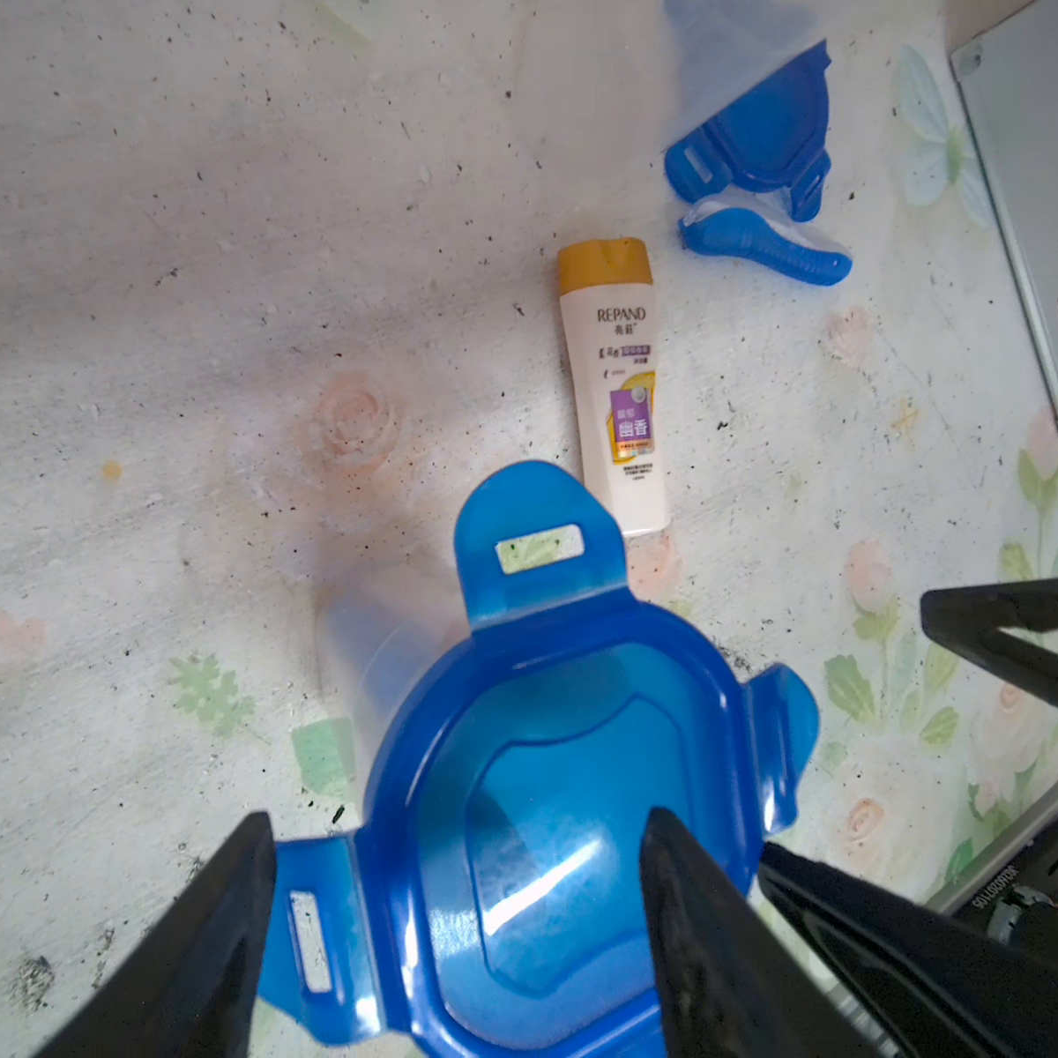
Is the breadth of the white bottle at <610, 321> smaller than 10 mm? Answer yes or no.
No.
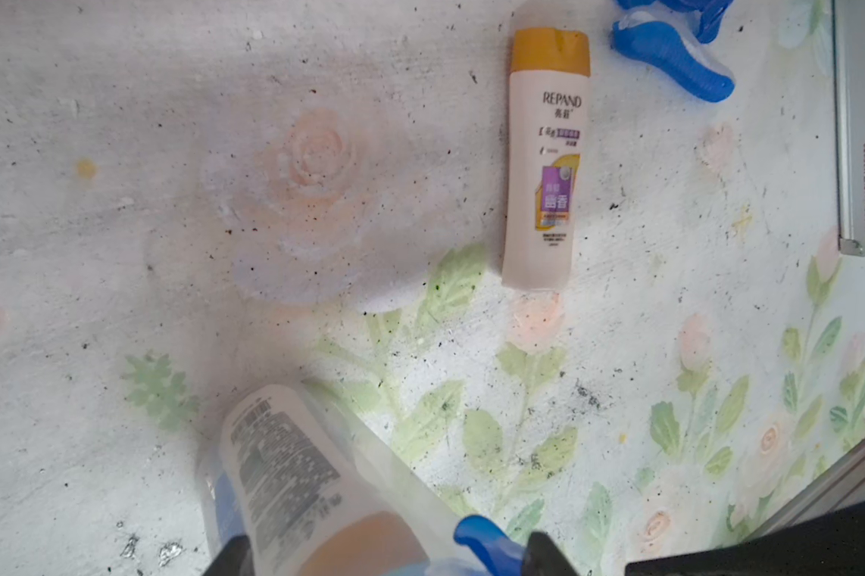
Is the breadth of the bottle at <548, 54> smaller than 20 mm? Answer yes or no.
No.
